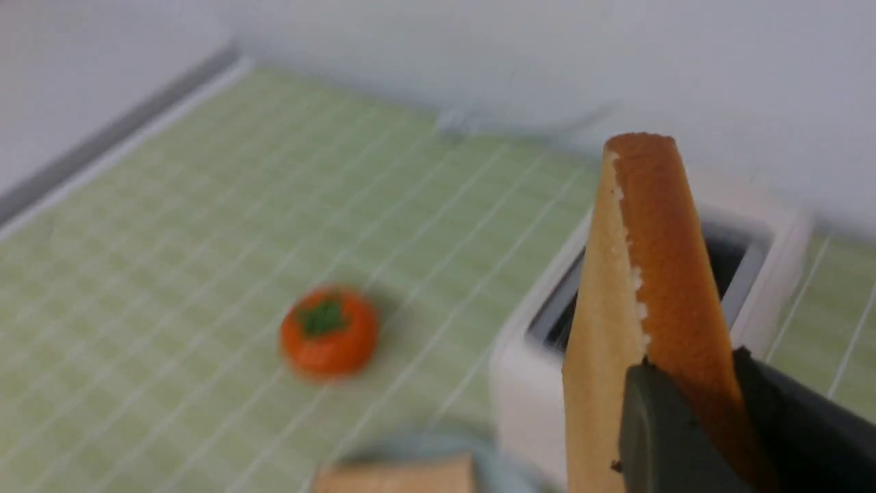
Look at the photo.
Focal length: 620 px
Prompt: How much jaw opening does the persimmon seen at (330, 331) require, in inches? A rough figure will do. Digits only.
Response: 3

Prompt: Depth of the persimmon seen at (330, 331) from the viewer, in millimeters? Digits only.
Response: 516

